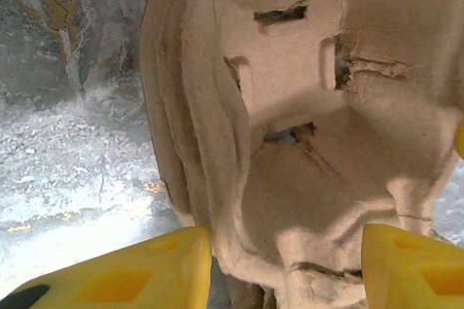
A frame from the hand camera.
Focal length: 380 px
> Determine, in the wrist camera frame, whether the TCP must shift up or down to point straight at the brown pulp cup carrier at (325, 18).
Up, in the camera frame.
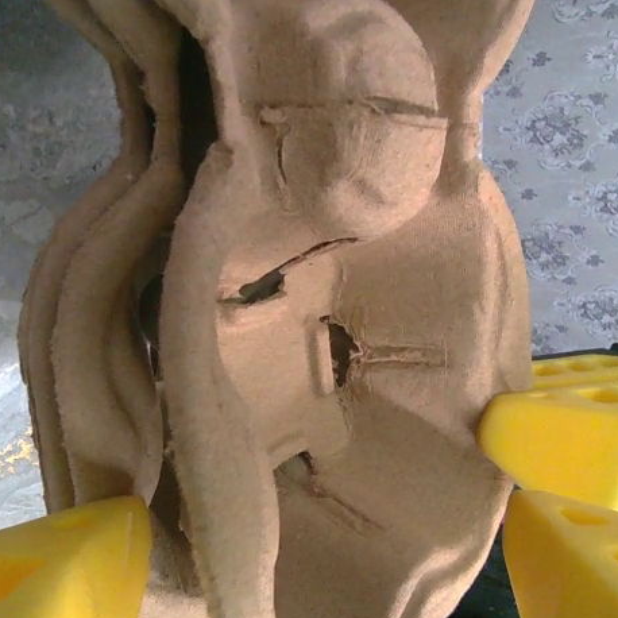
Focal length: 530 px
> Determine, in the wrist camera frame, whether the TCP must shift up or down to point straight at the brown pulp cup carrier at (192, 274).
Up, in the camera frame.
